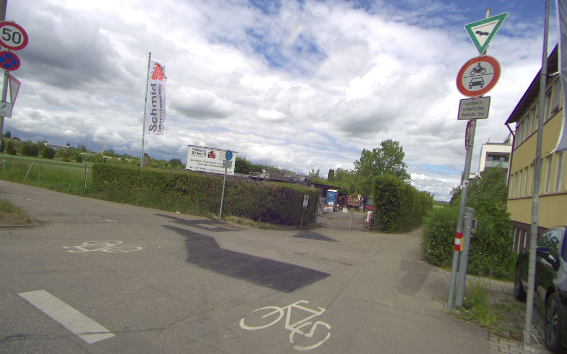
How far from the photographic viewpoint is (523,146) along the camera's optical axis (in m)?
20.0

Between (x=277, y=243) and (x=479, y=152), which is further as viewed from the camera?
(x=479, y=152)

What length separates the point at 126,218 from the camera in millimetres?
10676

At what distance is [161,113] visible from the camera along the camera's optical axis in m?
17.9

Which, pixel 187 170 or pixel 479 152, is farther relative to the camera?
pixel 479 152

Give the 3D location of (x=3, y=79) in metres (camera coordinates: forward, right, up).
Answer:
(7.45, -6.46, 2.17)

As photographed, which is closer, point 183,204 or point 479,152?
point 183,204

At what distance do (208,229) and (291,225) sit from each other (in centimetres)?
622

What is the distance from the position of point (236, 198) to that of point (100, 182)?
8.80 meters

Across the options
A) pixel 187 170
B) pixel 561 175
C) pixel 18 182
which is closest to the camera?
pixel 561 175

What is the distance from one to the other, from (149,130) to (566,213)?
19179 mm

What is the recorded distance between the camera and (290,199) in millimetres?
15039

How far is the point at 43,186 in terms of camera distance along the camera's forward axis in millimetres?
20179

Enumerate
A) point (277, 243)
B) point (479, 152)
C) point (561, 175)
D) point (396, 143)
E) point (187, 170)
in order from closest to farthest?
point (277, 243)
point (561, 175)
point (187, 170)
point (396, 143)
point (479, 152)

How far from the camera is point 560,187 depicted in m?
13.0

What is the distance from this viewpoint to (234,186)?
1363cm

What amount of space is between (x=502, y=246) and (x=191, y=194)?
38.2 feet

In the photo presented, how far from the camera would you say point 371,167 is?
2034 inches

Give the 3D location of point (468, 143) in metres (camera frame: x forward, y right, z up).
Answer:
(4.60, 2.64, 0.46)

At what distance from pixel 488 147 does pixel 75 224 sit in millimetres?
62317

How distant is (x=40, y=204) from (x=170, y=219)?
4786mm

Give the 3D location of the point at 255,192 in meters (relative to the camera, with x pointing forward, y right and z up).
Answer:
(13.67, -1.20, -0.64)

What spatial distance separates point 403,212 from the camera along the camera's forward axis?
73.2 feet
